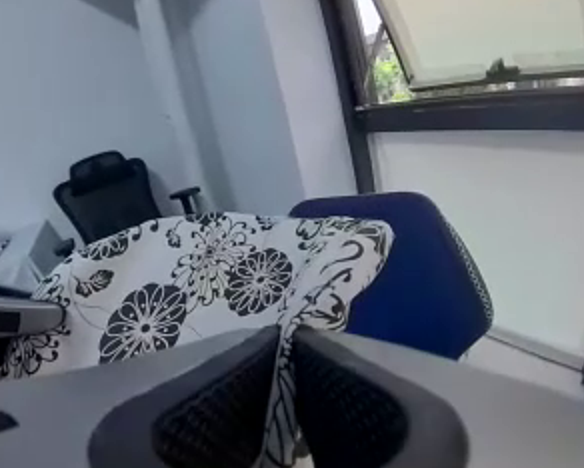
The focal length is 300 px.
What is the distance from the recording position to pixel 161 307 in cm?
26.6

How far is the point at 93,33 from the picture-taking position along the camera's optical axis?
4.059ft

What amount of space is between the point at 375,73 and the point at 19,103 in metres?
1.756

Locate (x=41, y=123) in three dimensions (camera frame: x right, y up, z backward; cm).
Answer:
(-132.7, 52.5, -124.0)

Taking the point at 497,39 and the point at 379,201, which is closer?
the point at 379,201

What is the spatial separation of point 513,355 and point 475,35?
1.073m

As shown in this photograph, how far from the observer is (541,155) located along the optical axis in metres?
0.644

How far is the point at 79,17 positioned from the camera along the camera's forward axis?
1167mm

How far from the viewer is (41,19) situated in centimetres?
106.1

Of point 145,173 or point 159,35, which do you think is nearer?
point 159,35

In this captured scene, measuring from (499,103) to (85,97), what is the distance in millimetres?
1842

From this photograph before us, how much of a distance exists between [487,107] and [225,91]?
1031 mm

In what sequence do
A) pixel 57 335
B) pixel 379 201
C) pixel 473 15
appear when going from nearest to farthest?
1. pixel 57 335
2. pixel 379 201
3. pixel 473 15

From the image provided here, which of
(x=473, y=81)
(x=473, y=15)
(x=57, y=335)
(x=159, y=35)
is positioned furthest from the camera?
(x=159, y=35)

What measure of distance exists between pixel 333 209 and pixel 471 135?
556 mm

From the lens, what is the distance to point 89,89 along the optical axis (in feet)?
4.345

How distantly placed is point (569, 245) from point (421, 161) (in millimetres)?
532

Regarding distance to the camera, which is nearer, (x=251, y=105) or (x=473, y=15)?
(x=473, y=15)

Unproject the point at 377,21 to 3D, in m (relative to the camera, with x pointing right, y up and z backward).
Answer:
(0.336, 0.812, -0.958)

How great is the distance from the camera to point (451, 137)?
0.838m

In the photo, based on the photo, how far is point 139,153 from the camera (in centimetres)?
157.2

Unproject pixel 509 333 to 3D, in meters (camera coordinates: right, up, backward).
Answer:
(0.753, -0.375, -0.935)

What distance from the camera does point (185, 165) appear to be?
1.355m
